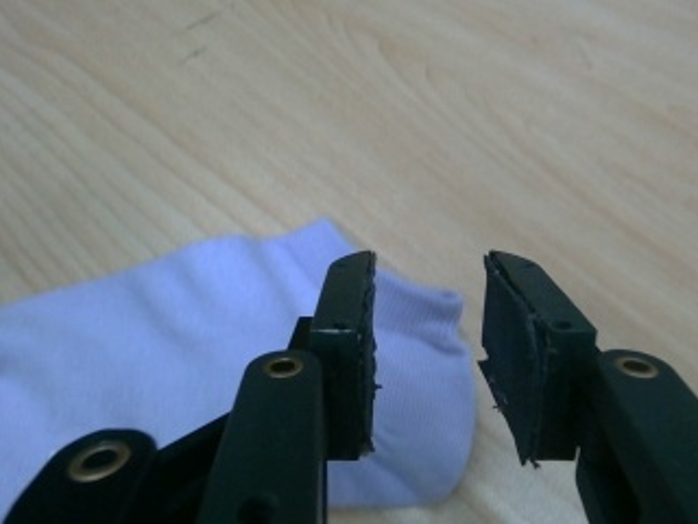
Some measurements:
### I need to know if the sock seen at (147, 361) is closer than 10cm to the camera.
no

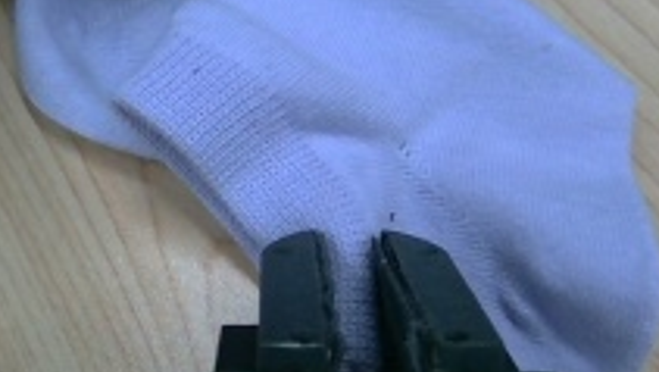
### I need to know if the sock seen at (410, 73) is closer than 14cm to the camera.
yes

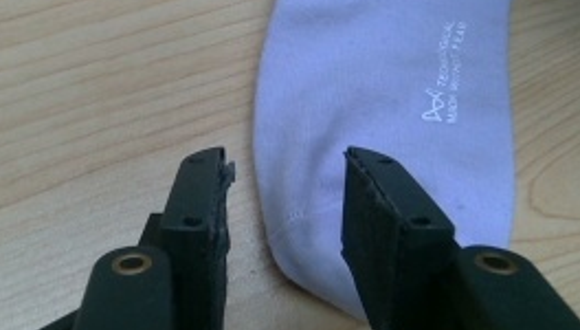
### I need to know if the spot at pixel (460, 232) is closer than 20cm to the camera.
yes

